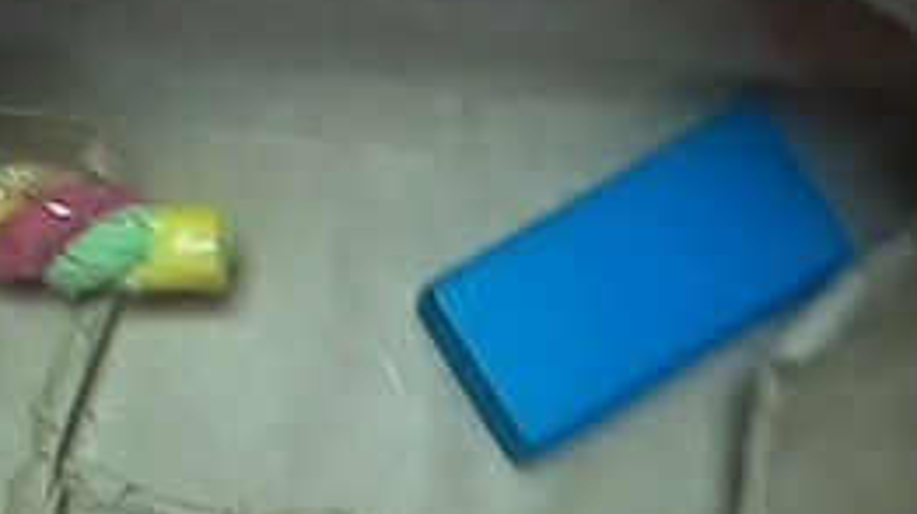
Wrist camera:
What's the actual width across the blue block located at (600, 298)?
1. 0.048 meters
2. 0.029 meters
2
The blue block located at (600, 298): how long?
1. 0.108 meters
2. 0.061 meters
3. 0.020 meters
4. 0.035 meters
2
Could you estimate how far the blue block located at (600, 298) is from the camera?
1. 0.261 meters
2. 0.169 meters
3. 0.403 meters
2
